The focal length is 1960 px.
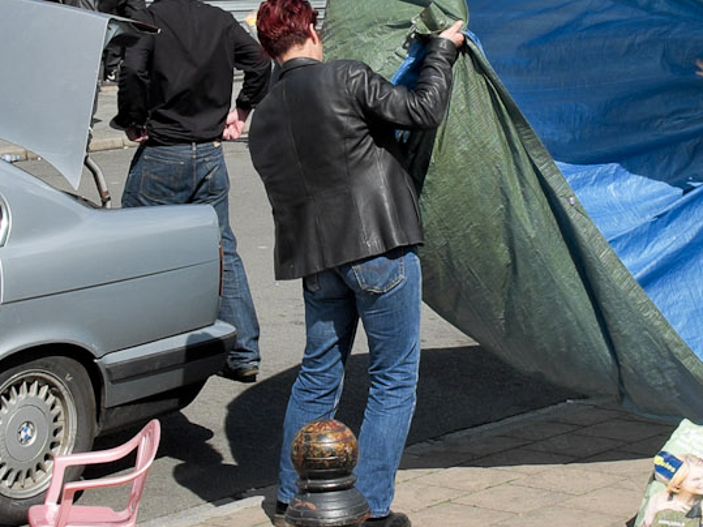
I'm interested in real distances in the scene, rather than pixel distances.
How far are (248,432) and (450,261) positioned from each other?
1.34m

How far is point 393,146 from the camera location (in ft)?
19.9

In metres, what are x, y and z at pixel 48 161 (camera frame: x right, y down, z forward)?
(-1.02, -0.35, 6.59)

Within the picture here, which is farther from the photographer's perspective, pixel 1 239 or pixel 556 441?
pixel 556 441

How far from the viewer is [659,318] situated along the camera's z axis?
21.3ft

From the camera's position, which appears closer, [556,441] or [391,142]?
[391,142]

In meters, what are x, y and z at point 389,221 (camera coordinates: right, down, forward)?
(0.11, -0.13, 5.92)

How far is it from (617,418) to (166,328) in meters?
2.04

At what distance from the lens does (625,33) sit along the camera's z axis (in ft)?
23.4

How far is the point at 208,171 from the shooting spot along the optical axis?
800cm

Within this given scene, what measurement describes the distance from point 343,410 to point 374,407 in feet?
5.14

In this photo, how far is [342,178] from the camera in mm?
5906

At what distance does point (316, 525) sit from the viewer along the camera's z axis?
4004 millimetres

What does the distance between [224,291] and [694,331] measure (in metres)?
1.96

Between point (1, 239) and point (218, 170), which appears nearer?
point (1, 239)

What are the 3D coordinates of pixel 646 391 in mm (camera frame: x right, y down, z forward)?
(991, 431, 6660)

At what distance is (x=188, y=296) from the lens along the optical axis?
22.2ft

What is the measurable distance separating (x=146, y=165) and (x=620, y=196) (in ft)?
6.51

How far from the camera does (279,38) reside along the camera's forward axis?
606 centimetres

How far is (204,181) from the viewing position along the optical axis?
8.00 meters

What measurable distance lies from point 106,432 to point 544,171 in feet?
5.62
